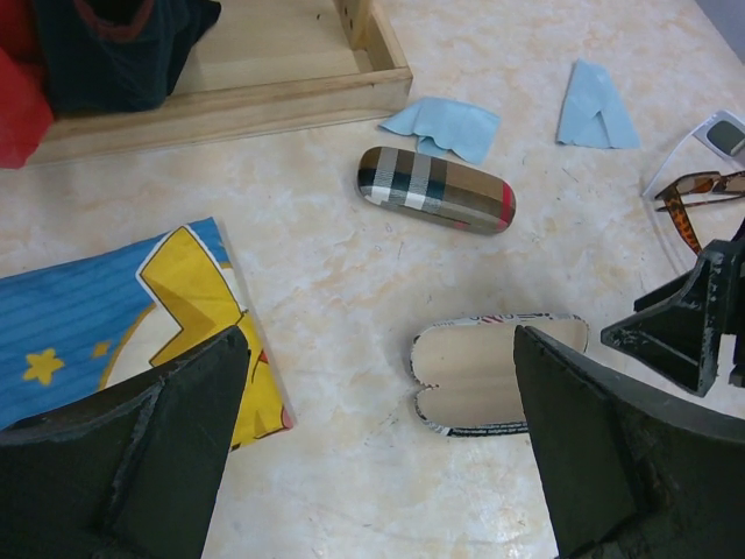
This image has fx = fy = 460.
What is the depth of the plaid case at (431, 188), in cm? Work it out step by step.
True size ≈ 15.6 cm
Opposite edges: (358, 168), (514, 212)
Size in the image = √((514 - 358)² + (212 - 168)²) = 162 px
Distance from the camera = focal length · true size / size in the image = 460 · 15.6 / 162 = 44.3 cm
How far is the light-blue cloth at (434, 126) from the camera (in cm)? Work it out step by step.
True size ≈ 11.6 cm
Opposite edges: (390, 117), (492, 138)
Size in the image = √((492 - 390)² + (138 - 117)²) = 104 px
Distance from the camera = focal length · true size / size in the image = 460 · 11.6 / 104 = 51.3 cm
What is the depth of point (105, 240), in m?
0.392
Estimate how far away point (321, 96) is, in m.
0.438
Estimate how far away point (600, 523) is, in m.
0.091
